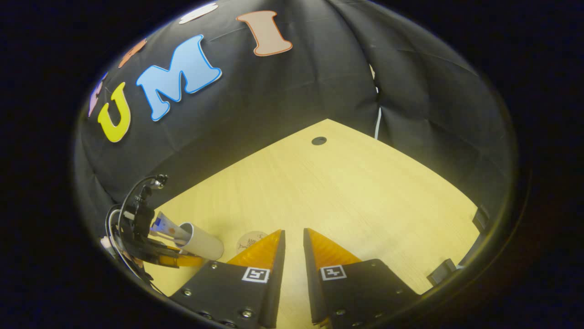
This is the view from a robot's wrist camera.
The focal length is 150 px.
### As seen in the photo, which lies farther from the camera: point (319, 75) or point (333, 234)?
point (319, 75)

### What distance is point (267, 222) from the camera at? Give it in metres. Leave out the unit.
0.294

### Kindly provide the distance between point (325, 244) and point (252, 118). Give it in metres. Leave out the unit.
0.524

### Is distance camera to point (325, 244) smaller than 0.08 meters?
No.

